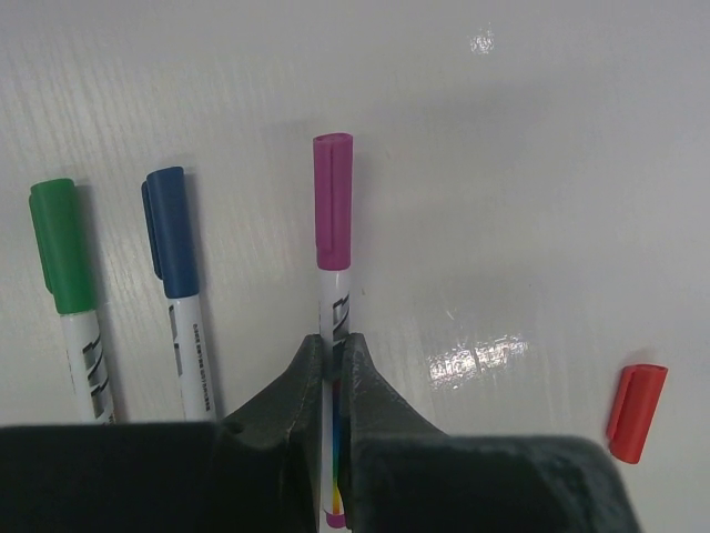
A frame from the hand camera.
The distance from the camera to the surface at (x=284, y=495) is 61 millimeters.
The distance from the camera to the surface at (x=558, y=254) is 170 millimeters.
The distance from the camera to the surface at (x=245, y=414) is 82 millimeters.
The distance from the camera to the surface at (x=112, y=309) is 146 millimeters.
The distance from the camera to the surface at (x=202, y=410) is 147 millimeters.
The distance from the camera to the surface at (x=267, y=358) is 156 millimeters.
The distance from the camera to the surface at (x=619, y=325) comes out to 178 millimeters.
